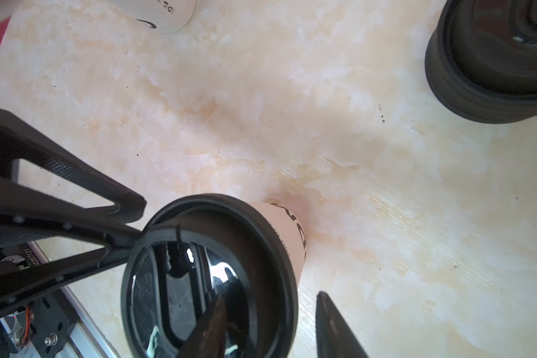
Please give the horizontal and the vertical move that line up the jaws with the lid @ 258,247.
0.005 metres to the left and 0.018 metres up.

Robot self-check: advance 0.029 metres in gripper direction; still short of the lid @ 258,247?
[A] Yes [B] No
[B] No

